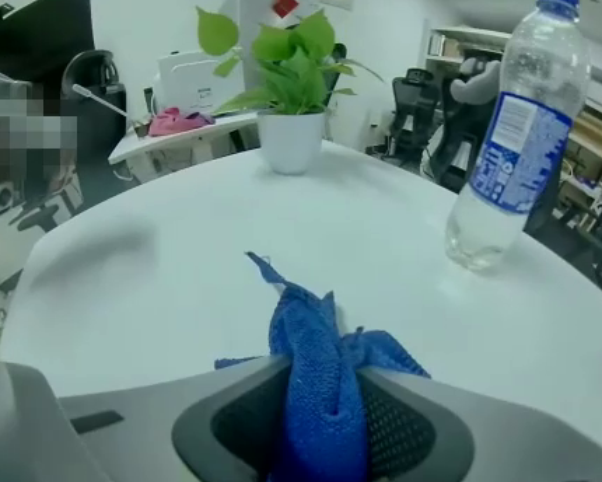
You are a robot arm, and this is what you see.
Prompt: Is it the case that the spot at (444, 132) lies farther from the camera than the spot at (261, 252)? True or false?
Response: True

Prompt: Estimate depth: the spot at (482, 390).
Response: 8.1cm

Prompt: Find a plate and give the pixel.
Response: Not in the image

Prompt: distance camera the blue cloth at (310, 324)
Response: 10.2cm

